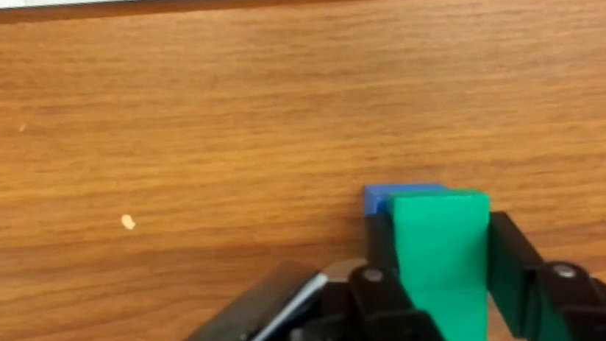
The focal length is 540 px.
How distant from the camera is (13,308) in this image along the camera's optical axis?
0.688ft

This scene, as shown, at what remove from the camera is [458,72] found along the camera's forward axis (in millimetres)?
195

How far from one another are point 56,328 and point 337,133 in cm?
12.8

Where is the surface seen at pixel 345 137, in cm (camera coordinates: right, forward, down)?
(1.6, 19.9, -1.2)

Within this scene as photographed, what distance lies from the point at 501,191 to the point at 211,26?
12.2 centimetres

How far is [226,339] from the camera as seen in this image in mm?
103

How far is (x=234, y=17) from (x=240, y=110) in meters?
0.033

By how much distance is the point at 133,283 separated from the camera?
20.7cm

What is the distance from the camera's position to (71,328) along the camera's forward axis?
0.210 m

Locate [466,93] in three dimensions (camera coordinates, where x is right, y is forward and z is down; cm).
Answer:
(6.1, 19.6, -2.9)

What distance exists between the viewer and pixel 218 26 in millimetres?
196

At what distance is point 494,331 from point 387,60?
11.2 cm

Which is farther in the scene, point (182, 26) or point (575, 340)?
point (182, 26)

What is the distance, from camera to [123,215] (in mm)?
205

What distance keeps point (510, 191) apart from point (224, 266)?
0.112 m

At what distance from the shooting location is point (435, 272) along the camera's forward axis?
159mm

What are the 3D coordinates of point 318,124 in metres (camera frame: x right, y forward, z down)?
(0.006, 0.199, -0.017)

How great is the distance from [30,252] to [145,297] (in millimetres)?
44

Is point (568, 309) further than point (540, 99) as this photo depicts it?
No

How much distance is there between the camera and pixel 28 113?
0.201 metres

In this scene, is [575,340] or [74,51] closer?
[575,340]
